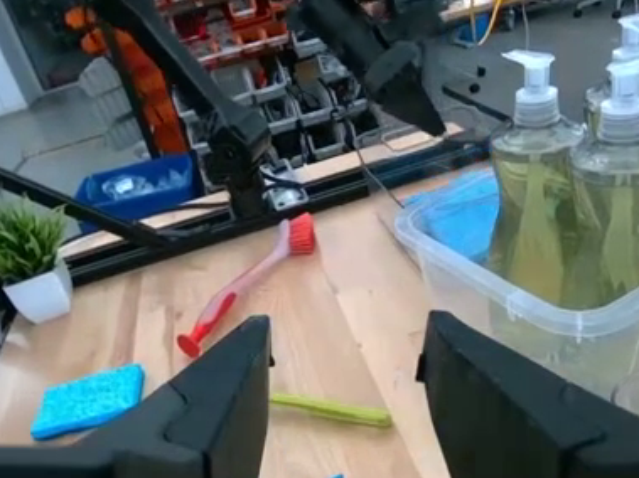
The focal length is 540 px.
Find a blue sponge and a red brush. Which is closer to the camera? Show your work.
Blue sponge: pixel (90, 399), depth ≈ 53.4 cm
Red brush: pixel (295, 244), depth ≈ 69.7 cm
Comparison: 53.4 < 69.7
Closer: blue sponge
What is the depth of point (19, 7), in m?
4.767
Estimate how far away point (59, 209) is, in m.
0.715
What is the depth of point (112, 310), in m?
0.704
